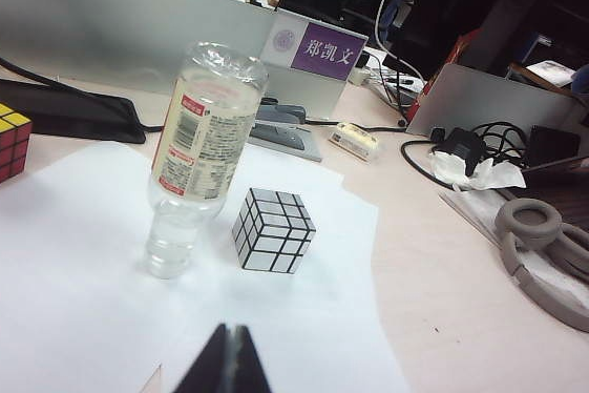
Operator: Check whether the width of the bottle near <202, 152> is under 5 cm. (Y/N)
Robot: N
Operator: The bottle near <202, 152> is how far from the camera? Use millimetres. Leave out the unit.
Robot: 339
